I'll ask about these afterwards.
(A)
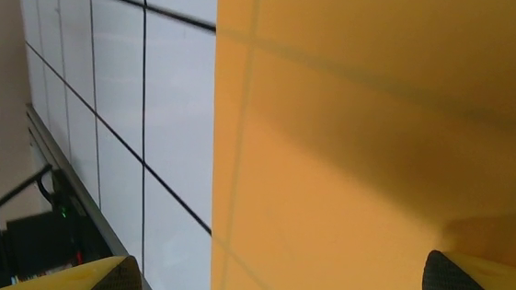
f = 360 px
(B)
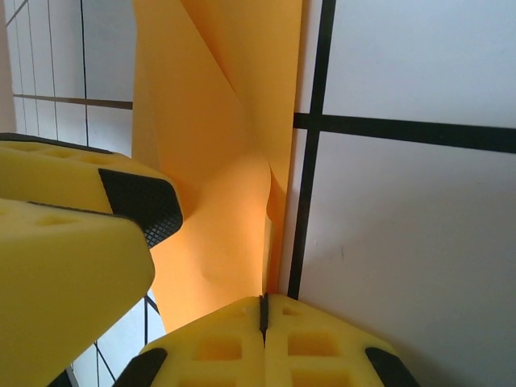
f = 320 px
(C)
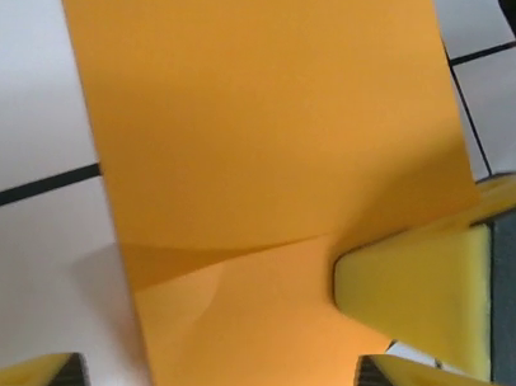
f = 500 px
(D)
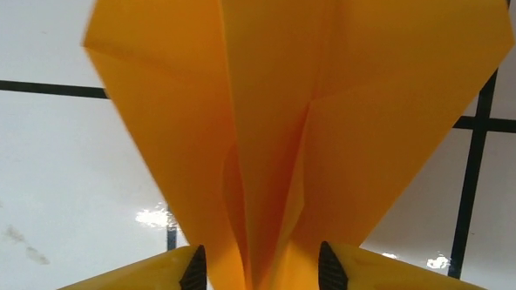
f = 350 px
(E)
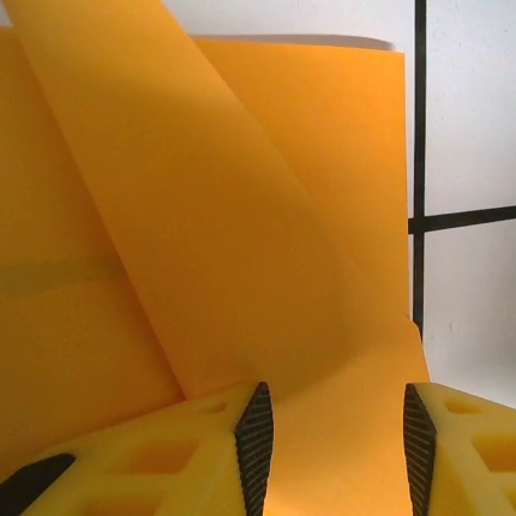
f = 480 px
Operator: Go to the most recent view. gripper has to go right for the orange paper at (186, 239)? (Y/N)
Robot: N
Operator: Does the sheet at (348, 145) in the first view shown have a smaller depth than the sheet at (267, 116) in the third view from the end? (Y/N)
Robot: Y
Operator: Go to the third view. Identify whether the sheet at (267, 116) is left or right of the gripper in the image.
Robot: right
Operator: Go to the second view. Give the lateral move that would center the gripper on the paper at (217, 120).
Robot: left by 0.015 m
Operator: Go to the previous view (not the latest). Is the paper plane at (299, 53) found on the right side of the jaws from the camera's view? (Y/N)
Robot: Y
